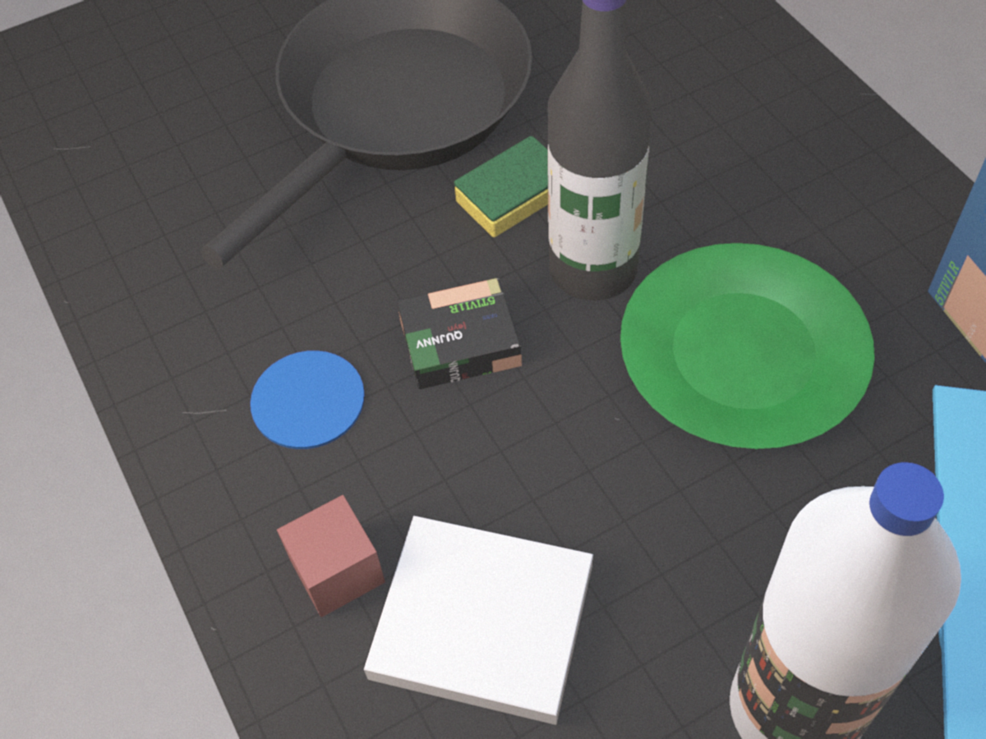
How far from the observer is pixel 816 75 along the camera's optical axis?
1132 millimetres

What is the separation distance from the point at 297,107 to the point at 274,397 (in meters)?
0.30

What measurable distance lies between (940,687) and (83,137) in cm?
88.4

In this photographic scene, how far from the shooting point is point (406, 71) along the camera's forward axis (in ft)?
3.79

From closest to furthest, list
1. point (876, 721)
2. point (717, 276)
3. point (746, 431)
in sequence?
1. point (876, 721)
2. point (746, 431)
3. point (717, 276)

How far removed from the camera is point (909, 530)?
0.54 meters

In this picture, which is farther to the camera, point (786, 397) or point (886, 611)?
point (786, 397)

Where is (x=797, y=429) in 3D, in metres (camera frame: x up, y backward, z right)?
(-0.045, -0.902, 0.232)

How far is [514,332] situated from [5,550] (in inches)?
44.63

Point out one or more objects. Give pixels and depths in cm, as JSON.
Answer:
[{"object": "plate", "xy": [747, 346], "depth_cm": 95.8}, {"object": "coaster", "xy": [307, 400], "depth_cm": 94.8}]

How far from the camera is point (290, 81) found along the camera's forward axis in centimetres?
111.5

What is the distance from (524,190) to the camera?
1.03 metres

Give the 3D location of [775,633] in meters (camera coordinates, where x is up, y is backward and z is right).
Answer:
(-0.145, -0.651, 0.155)

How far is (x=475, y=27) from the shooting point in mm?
1167

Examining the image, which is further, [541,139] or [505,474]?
[541,139]

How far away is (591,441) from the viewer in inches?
36.24

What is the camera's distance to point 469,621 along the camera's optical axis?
2.690 feet

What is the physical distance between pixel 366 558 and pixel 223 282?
1.071ft
